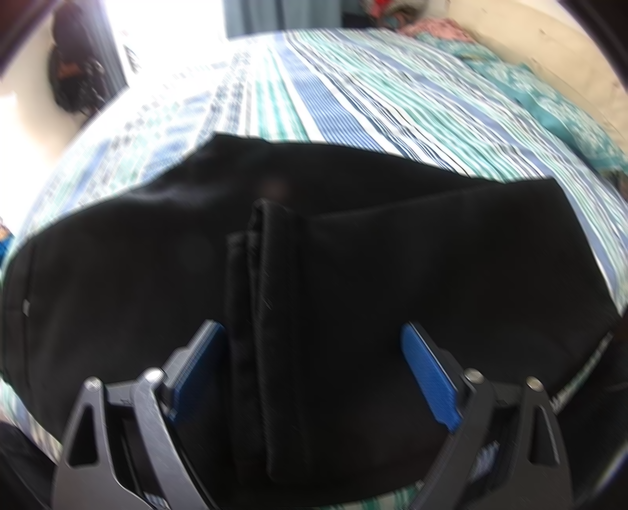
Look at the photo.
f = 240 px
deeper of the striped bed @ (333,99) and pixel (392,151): the striped bed @ (333,99)
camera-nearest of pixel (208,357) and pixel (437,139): pixel (208,357)
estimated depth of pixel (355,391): 3.9 in
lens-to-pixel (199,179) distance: 6.3 in
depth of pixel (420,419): 3.5 in
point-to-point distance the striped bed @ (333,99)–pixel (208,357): 13.9 in
